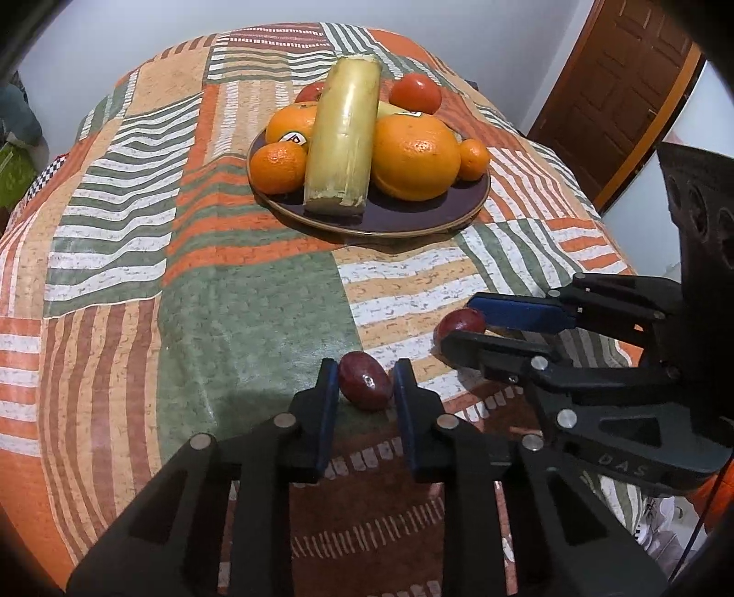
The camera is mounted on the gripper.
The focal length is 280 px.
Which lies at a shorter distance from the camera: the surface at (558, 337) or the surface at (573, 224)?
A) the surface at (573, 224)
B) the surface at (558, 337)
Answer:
B
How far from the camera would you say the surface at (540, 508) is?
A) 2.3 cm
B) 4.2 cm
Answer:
B
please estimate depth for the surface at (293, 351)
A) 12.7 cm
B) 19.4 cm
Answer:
A
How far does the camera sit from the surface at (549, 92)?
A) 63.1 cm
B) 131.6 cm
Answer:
B
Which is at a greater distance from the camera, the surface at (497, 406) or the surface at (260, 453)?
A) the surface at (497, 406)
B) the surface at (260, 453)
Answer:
A
